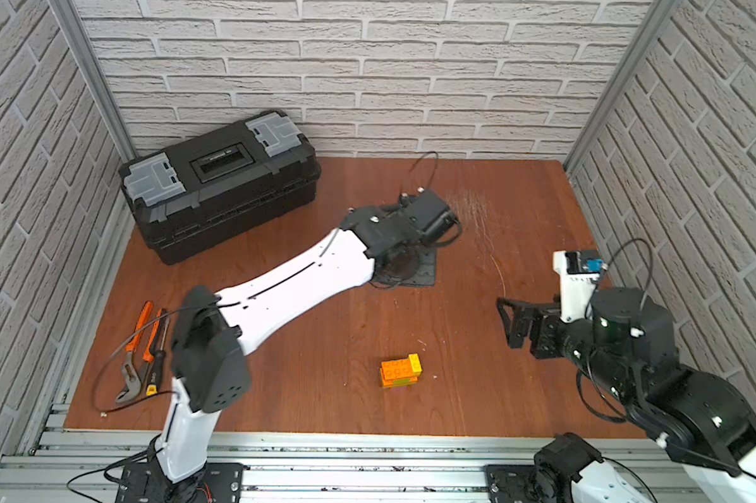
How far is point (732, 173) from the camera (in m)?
0.77
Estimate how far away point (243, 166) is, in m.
0.98
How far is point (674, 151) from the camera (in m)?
0.90
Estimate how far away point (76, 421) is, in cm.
82.2
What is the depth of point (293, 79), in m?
1.08
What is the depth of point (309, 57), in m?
1.03
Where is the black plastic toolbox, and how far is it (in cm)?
(258, 173), 98.0 cm
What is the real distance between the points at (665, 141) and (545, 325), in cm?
59.8
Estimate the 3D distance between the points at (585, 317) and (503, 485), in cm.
36.1
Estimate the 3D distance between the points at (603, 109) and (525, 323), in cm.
74.1
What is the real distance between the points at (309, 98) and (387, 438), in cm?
76.2
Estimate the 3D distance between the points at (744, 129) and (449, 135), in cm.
59.2
